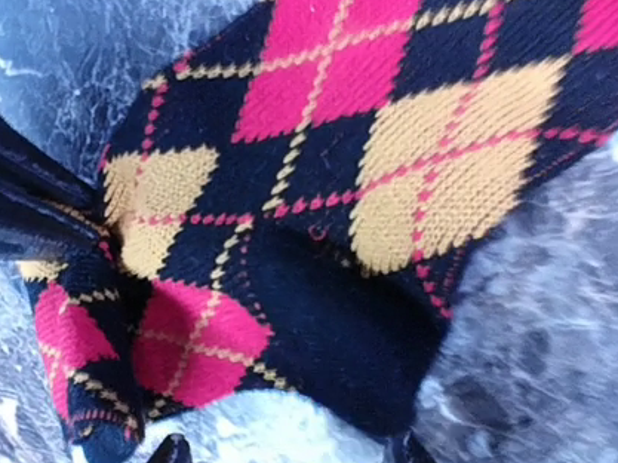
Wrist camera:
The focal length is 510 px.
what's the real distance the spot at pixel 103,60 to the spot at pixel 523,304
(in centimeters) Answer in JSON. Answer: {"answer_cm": 12.6}
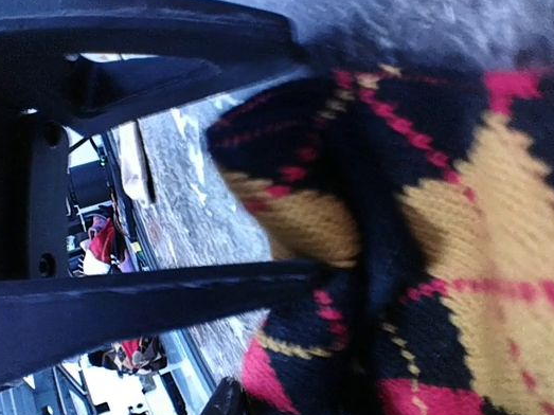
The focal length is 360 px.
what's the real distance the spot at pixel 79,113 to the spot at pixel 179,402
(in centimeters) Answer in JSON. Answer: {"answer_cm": 96.1}
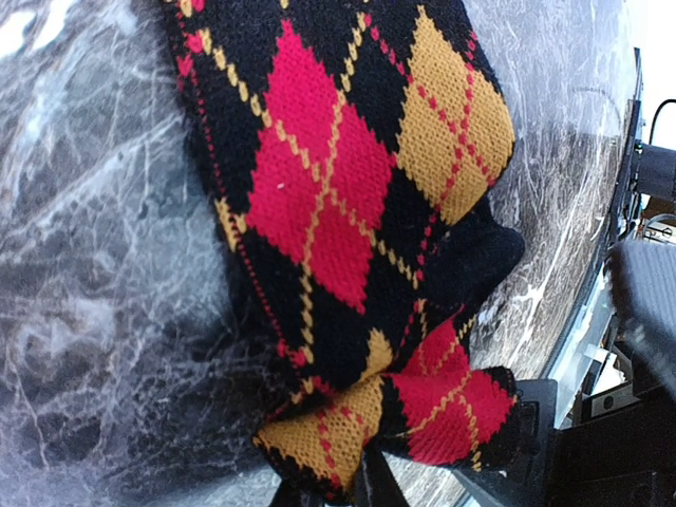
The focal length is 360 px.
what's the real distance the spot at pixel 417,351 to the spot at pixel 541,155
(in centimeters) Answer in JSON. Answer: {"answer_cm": 11.4}
